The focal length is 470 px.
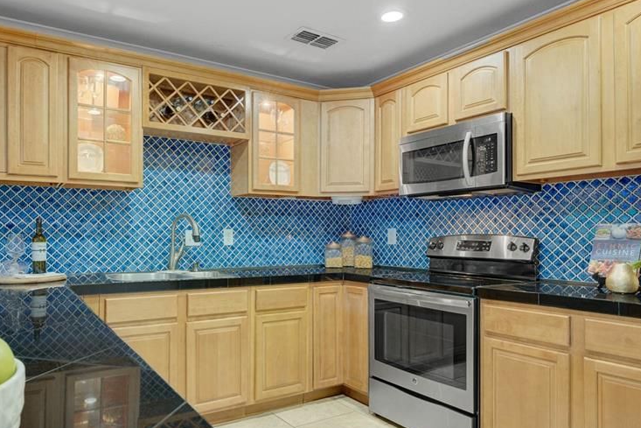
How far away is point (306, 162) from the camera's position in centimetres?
363

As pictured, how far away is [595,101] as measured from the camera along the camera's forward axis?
2.46 meters

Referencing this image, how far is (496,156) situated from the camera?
2.80m

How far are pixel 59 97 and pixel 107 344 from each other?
7.01 feet

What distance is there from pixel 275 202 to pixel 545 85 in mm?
2042

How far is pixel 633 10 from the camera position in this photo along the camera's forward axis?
92.8 inches

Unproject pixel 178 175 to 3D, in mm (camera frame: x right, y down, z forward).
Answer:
(-1035, -279, 3366)

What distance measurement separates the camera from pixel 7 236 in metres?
2.72

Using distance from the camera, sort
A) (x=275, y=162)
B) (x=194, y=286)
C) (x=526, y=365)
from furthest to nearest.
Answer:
1. (x=275, y=162)
2. (x=194, y=286)
3. (x=526, y=365)

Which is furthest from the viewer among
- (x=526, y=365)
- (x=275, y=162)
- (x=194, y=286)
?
(x=275, y=162)

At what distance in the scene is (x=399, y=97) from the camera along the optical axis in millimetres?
3456

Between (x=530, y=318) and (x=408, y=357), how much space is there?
805mm

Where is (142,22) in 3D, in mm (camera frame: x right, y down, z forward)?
(-1092, -1172, 2855)

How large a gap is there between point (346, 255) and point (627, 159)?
209 centimetres

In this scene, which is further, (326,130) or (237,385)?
(326,130)

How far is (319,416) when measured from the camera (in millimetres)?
3029

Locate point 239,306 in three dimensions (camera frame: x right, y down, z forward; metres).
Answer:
(-0.52, 0.59, 2.92)

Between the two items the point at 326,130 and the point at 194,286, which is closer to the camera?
the point at 194,286

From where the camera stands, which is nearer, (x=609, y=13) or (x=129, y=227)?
(x=609, y=13)

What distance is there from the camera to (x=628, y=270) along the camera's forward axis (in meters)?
2.32

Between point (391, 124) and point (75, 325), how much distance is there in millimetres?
2706

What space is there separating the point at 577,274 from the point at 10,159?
3238mm

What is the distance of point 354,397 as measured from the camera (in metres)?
3.35
